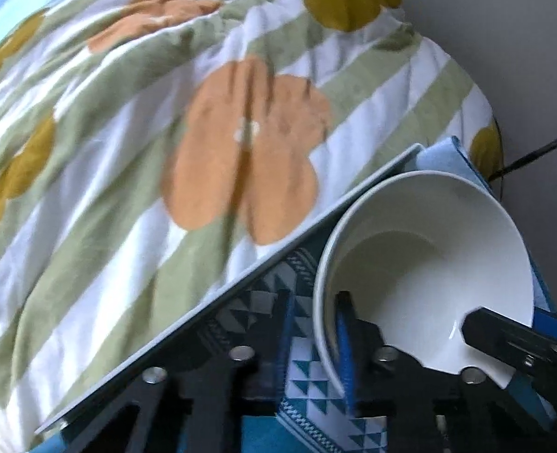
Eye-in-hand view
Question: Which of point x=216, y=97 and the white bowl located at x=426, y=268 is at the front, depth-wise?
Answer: The white bowl located at x=426, y=268 is closer to the camera.

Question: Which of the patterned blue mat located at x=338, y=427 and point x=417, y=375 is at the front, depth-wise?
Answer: Point x=417, y=375 is closer to the camera.

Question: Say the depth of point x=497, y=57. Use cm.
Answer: The camera is 45.8 cm from point x=497, y=57.

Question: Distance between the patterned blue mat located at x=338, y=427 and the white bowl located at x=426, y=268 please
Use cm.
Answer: The distance is about 10.1 cm.

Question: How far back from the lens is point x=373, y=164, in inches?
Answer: About 14.9 in from the camera.

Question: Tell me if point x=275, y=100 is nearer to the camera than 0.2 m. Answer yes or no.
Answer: no

